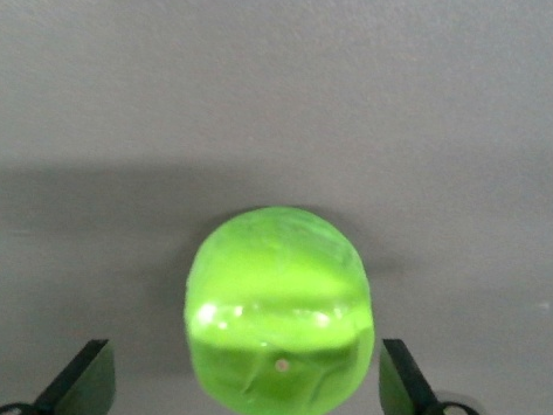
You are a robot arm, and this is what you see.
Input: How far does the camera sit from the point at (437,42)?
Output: 18.2 centimeters
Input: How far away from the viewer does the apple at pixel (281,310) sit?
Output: 14.0 centimeters
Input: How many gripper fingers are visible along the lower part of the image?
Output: Two gripper fingers are visible.
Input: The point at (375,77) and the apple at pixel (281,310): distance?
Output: 10.4 centimeters
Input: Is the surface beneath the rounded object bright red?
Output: No, the surface is grey.
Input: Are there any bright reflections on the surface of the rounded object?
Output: Yes, several glossy highlights.
